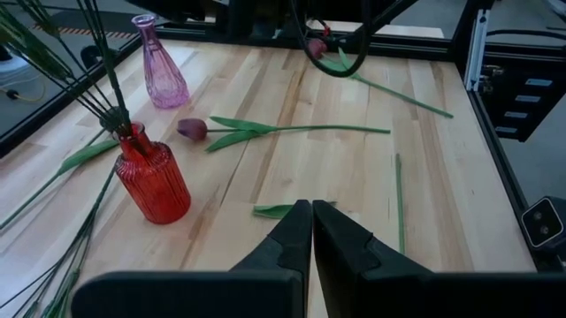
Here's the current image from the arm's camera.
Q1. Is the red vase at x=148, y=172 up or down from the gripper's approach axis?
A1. down

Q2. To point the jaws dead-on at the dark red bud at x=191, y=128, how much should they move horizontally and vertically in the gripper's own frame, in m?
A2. left: 0.155 m / down: 0.046 m

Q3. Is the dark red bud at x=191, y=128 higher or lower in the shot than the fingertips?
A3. higher

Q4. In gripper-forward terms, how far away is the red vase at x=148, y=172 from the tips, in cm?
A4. about 17.4 cm

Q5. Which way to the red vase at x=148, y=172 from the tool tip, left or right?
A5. left

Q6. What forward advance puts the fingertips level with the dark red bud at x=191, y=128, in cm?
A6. about 32.9 cm

